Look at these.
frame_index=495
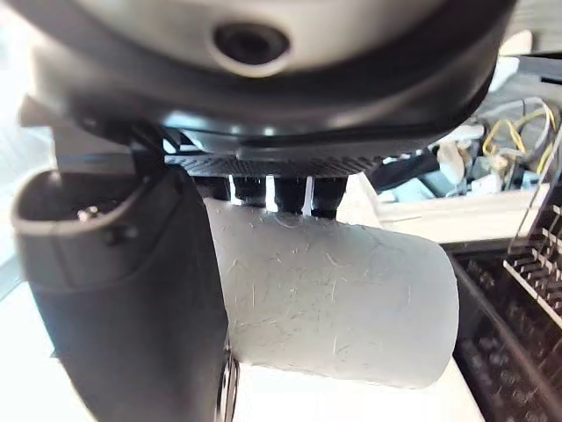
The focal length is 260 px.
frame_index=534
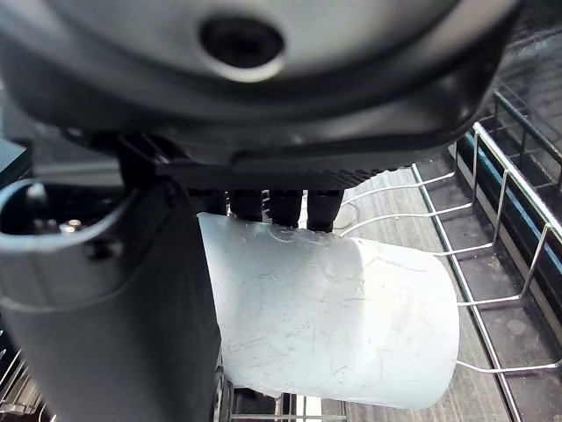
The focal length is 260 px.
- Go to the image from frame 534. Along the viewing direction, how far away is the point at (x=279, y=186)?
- Maybe 8.0 cm.
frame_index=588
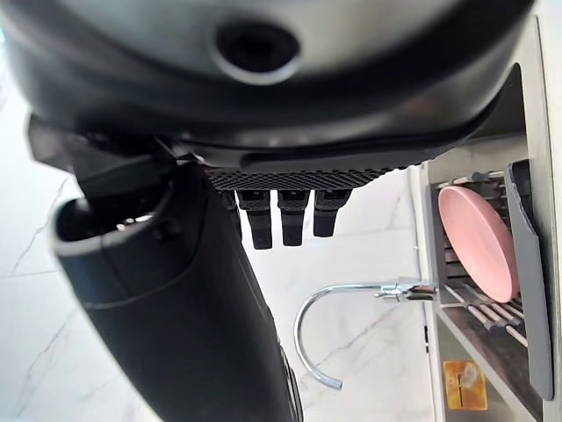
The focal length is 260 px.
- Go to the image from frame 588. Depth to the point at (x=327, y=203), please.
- Roughly 14.9 cm from the viewpoint.
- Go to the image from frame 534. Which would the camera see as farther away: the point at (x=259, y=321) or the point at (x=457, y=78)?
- That's the point at (x=259, y=321).
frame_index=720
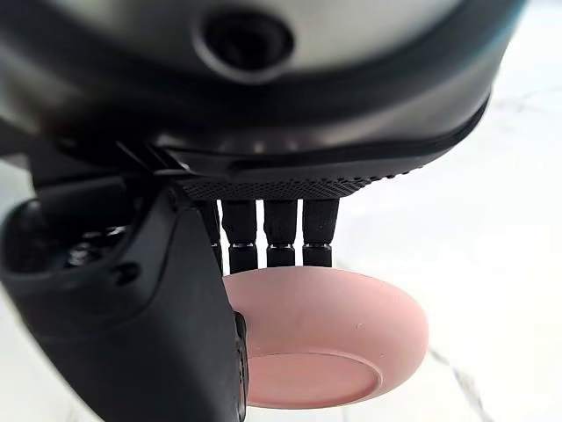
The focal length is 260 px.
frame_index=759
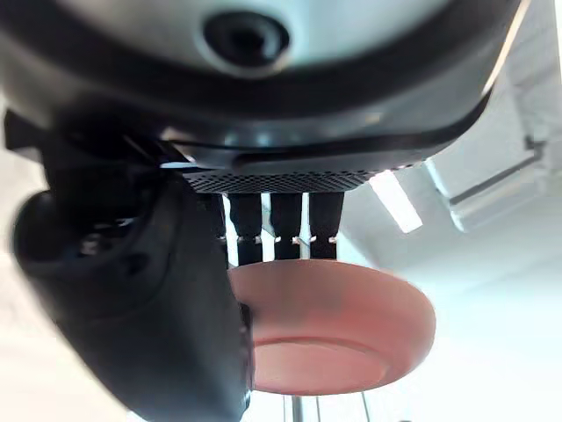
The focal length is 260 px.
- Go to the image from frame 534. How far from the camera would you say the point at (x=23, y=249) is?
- Depth: 4.0 cm.
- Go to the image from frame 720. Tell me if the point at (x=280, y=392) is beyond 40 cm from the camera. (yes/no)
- no
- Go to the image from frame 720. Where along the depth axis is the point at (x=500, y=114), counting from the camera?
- Roughly 42.4 cm from the viewpoint.
